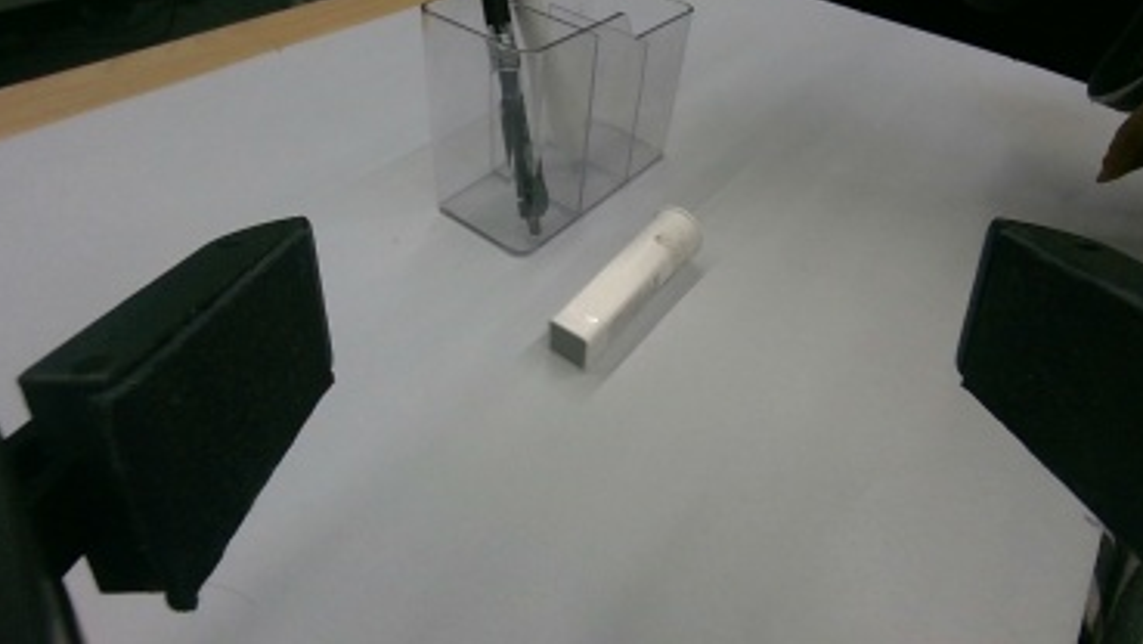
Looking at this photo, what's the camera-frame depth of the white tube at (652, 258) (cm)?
approx. 28.7 centimeters
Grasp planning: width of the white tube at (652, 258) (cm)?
approx. 2.0 centimeters
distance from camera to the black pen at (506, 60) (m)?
approx. 0.252 meters
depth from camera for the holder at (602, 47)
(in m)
approx. 0.280 meters
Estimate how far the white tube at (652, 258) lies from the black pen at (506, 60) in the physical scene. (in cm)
approx. 10.0 centimeters
